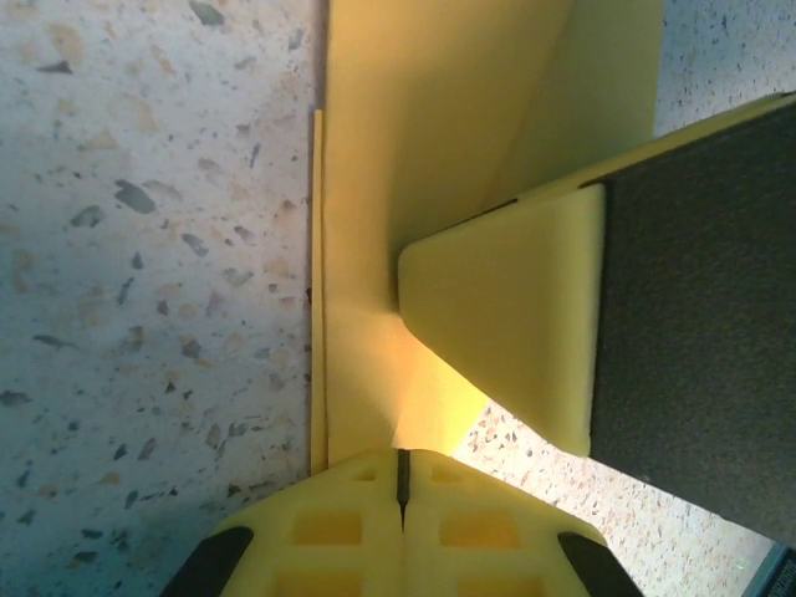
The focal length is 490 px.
How far is the creased paper at 423,137 from the tool's pointing line, up or down, in the wrist camera image? Tell me briefly.
5.9 cm up in the tool frame.
Give the depth of the creased paper at 423,137 relative to the camera. Tell me briefly.
8.6 cm or so.
